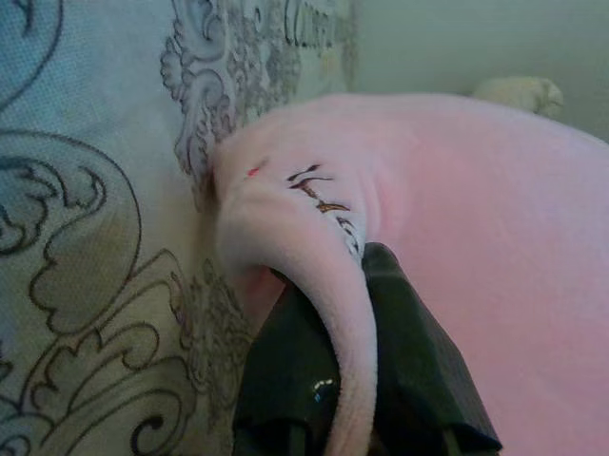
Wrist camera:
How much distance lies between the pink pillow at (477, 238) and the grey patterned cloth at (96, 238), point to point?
It comes to 13.6 cm.
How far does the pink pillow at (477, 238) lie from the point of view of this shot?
Estimated at 11.3 cm.
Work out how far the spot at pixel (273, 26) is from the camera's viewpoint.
That's 39.5 cm.
